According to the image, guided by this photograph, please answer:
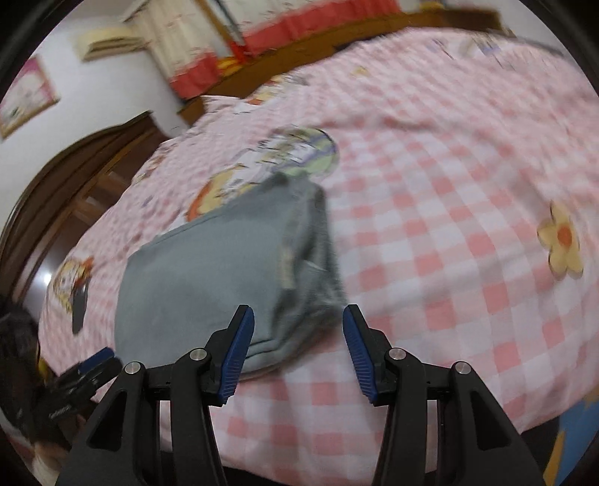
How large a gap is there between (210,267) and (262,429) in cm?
13.9

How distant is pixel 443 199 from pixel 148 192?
2.562 feet

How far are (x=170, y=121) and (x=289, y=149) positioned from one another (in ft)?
7.395

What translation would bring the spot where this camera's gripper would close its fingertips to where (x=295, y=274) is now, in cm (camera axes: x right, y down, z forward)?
(-0.4, -2.3, 0.8)

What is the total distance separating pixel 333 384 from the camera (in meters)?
0.119

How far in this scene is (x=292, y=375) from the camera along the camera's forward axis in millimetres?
133

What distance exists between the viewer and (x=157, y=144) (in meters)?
1.408

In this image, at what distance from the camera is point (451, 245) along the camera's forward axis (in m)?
0.126

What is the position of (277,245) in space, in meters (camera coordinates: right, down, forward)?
(-0.017, -0.004, 0.176)

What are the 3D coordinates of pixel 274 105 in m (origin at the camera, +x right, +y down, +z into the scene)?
(-0.068, -0.394, 0.529)

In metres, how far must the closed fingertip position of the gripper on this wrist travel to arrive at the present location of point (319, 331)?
0.022

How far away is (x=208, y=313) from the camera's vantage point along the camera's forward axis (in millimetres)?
170

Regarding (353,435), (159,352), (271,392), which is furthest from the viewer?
(159,352)

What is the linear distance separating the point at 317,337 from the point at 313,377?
2.7 centimetres

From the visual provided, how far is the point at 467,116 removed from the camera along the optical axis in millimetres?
191

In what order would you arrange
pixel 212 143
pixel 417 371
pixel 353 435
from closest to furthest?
pixel 417 371 → pixel 353 435 → pixel 212 143

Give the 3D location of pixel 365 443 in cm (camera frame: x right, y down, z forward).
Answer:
(3.6, 10.6, 9.0)

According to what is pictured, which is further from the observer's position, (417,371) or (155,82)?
(155,82)

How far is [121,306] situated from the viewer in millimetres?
246

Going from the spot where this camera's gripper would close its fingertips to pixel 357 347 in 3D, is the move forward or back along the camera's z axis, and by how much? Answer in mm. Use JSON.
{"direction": "back", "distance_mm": 40}

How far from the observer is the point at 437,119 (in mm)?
193

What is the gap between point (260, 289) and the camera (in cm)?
16.1

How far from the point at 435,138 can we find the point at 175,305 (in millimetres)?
307

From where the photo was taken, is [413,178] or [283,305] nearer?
[283,305]

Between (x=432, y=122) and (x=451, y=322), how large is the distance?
217 millimetres

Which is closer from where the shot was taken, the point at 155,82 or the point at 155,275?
the point at 155,275

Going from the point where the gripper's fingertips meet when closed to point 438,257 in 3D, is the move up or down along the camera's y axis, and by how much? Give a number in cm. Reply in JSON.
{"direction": "up", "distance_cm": 3.2}
